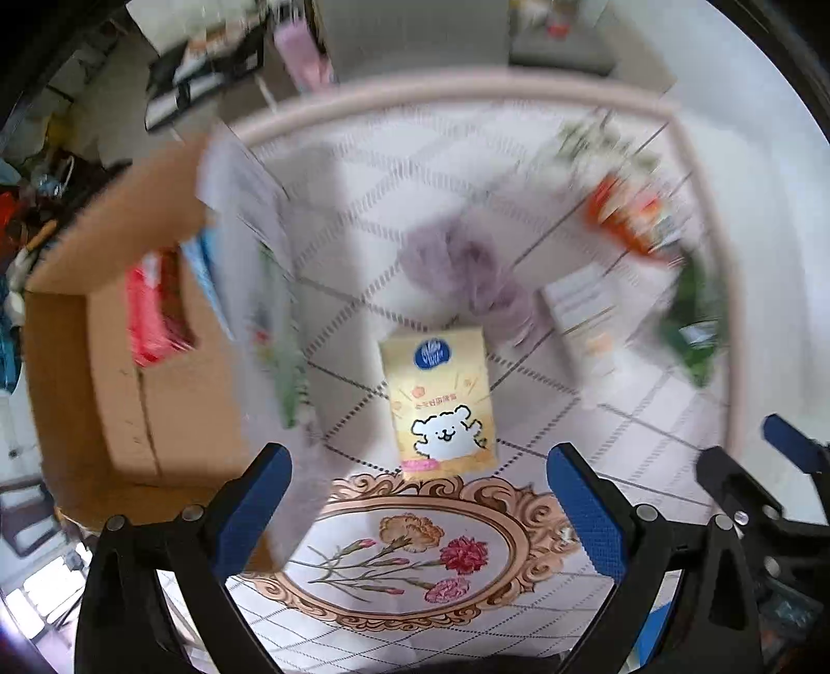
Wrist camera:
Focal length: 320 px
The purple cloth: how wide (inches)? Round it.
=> 2 inches
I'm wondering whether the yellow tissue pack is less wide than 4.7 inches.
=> yes
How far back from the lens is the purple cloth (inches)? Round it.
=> 8 inches
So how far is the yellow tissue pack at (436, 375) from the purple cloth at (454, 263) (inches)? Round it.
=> 3 inches
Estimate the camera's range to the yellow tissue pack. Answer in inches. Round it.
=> 7 inches
